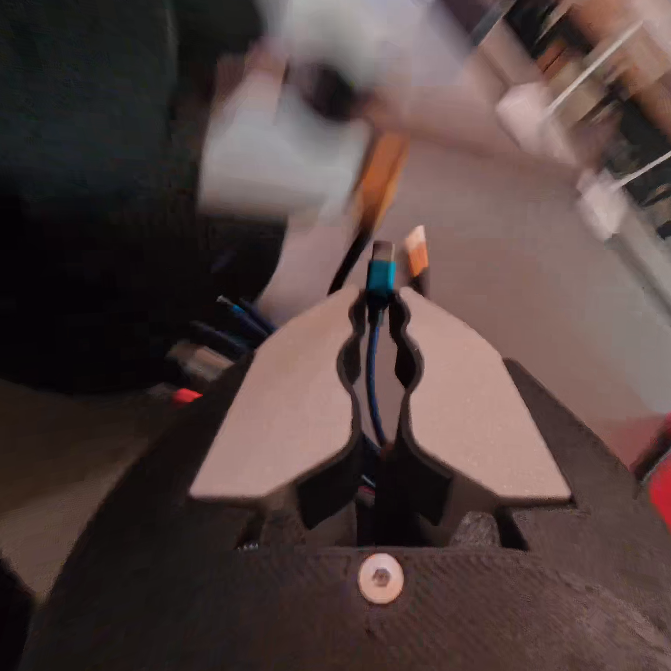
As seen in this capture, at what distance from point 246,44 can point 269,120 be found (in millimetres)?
29

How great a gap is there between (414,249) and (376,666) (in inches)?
9.24

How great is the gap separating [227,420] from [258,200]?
7.4cm

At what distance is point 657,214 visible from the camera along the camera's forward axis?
2815mm

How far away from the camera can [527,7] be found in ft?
5.141

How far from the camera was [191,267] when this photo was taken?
0.524ft

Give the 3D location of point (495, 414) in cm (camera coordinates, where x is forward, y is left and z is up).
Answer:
(7.6, -3.3, -1.6)

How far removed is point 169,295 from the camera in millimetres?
152

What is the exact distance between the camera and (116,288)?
0.143 m

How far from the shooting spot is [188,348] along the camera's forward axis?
0.484 feet

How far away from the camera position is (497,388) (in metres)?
0.082

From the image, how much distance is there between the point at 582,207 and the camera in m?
0.462

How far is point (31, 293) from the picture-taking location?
132 millimetres

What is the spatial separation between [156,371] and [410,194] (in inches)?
8.36

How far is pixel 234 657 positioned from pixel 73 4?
3.45 inches

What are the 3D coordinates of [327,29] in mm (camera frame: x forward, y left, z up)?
(115, 2, 96)

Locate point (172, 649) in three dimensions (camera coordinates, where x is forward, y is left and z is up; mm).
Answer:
(48, 18, -35)
